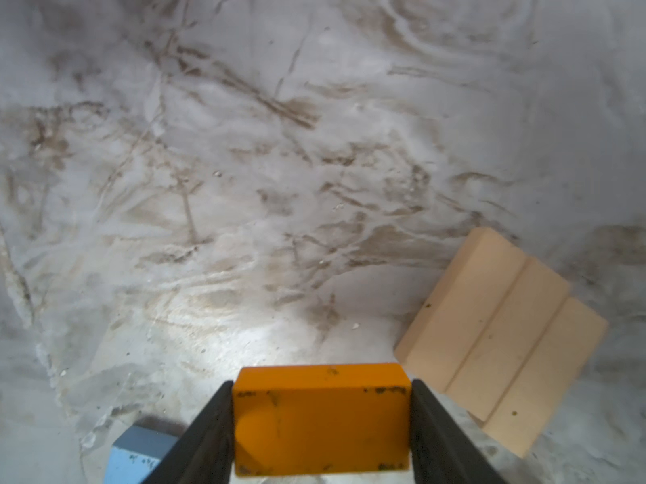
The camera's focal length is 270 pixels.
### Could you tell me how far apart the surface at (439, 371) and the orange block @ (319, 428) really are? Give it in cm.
7.2

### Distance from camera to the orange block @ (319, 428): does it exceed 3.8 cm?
yes

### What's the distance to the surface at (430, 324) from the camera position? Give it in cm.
13.0

